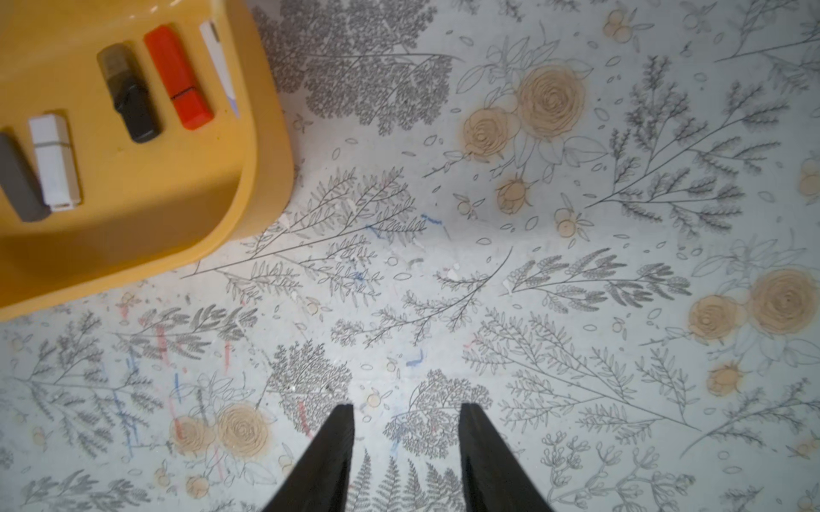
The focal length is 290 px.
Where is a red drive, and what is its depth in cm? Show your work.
Position in the image: (169, 57)
Endpoints: (163, 83), (192, 70)
Size in the image = sqrt((192 - 163)^2 + (83 - 70)^2) = 32 px
Actual size: about 1.9 cm
Distance = focal length * actual size / size in the image = 290 * 1.9 / 32 = 17.2 cm
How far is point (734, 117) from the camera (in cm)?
16.7
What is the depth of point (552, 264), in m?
0.181
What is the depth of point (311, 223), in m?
0.188
